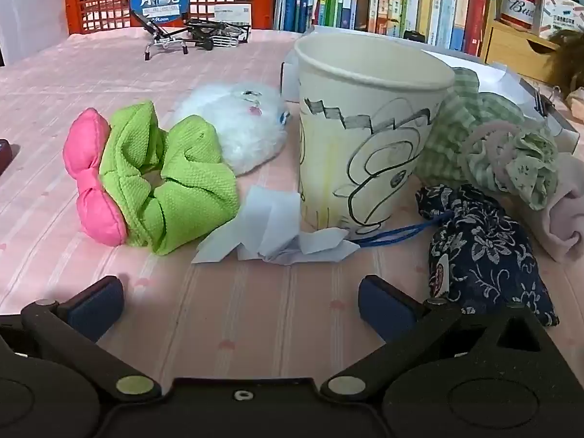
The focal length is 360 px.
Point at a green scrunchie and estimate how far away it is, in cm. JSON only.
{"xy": [195, 199], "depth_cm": 16.7}
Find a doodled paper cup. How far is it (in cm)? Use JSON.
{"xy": [370, 94], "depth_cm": 12.9}
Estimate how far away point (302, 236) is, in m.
0.163
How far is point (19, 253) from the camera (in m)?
0.166
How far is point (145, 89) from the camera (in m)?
0.339
